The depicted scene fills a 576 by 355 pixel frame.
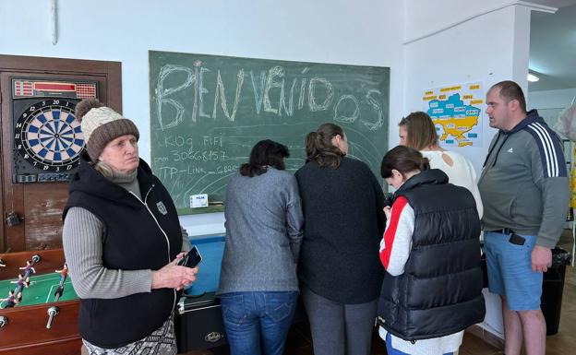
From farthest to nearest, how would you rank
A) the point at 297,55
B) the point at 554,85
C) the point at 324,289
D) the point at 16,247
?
the point at 554,85, the point at 297,55, the point at 16,247, the point at 324,289

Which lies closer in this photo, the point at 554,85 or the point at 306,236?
the point at 306,236

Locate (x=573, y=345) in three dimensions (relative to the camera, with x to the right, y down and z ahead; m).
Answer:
(1.93, 1.13, 2.84)

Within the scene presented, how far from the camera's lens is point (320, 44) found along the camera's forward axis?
351cm

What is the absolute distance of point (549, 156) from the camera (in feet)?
6.82

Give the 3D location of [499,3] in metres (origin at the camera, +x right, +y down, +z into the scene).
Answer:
(1.44, -1.19, 2.87)

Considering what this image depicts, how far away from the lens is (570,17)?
4.01 meters

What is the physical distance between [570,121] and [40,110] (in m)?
3.96

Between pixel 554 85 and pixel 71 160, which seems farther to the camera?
pixel 554 85

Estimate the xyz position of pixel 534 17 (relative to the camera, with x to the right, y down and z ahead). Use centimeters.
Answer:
(181, -118, 309)

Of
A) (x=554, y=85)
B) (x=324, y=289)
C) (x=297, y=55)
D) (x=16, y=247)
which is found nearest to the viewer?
(x=324, y=289)

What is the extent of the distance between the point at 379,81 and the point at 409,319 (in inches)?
105

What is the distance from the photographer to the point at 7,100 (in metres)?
2.59

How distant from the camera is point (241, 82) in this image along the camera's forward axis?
3232 millimetres

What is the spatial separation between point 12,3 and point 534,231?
3.28 meters

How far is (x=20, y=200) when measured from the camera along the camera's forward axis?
8.81ft

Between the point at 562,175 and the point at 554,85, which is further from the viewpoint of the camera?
the point at 554,85

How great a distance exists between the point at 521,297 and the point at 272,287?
4.44 feet

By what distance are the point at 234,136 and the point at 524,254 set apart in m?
2.09

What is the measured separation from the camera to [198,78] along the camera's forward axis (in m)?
3.09

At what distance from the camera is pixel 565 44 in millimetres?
4930

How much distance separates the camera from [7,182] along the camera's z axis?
2637mm

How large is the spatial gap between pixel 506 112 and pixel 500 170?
308 millimetres
